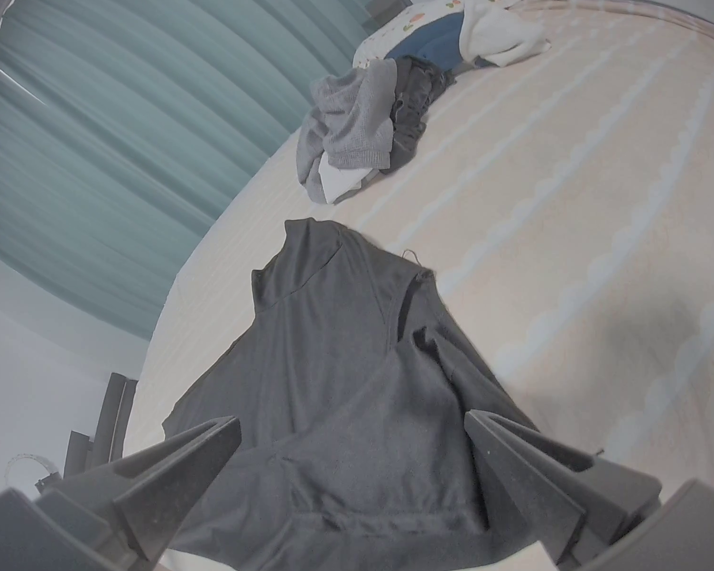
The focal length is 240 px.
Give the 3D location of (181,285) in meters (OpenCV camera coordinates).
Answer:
(-0.855, -0.006, 1.038)

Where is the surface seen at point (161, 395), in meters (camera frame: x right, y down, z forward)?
(-0.549, 0.304, 0.530)

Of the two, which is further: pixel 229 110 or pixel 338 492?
pixel 229 110

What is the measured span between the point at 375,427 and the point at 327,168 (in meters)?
0.34

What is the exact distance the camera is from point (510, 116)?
0.23m

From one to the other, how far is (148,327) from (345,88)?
2.70 metres

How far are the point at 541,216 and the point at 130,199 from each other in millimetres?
2007

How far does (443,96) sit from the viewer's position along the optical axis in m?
0.35

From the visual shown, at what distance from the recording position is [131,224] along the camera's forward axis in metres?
1.30

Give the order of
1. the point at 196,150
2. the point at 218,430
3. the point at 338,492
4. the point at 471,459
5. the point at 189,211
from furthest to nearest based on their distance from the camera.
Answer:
the point at 189,211, the point at 196,150, the point at 338,492, the point at 471,459, the point at 218,430

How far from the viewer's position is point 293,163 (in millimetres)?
696

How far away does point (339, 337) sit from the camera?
225mm

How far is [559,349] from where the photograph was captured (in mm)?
117

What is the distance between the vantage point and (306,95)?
118.9 centimetres

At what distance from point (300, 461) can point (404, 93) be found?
46.1 centimetres

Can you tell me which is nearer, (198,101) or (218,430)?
(218,430)

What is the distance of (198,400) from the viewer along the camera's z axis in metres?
0.34

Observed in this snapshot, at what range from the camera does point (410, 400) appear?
152mm

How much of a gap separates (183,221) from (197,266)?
774 millimetres

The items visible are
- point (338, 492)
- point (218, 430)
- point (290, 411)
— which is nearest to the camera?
point (218, 430)

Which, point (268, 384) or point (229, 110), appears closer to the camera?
point (268, 384)

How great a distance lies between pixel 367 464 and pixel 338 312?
0.457 ft

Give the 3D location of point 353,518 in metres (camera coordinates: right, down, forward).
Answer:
(-0.001, 0.158, 0.126)
